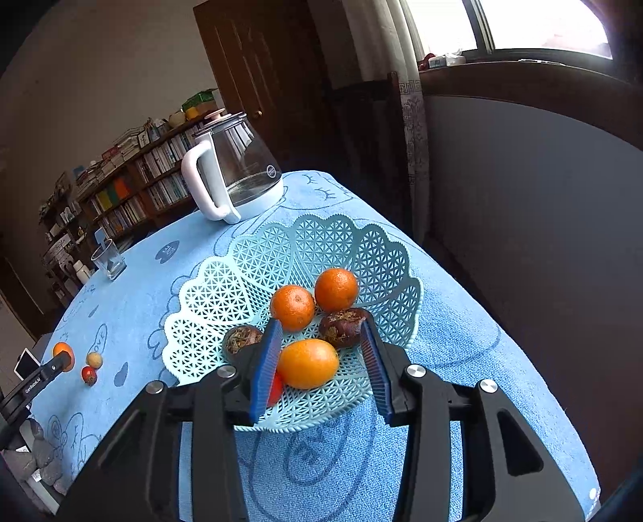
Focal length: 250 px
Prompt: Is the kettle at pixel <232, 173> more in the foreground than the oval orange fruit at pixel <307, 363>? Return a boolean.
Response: False

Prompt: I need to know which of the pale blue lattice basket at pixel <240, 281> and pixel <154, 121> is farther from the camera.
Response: pixel <154, 121>

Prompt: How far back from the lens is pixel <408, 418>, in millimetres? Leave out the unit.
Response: 62

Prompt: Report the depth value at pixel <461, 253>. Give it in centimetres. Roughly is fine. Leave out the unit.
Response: 91

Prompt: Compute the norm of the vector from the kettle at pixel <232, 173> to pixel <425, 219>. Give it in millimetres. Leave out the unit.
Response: 952

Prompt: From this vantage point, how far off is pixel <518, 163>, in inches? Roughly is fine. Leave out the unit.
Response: 18

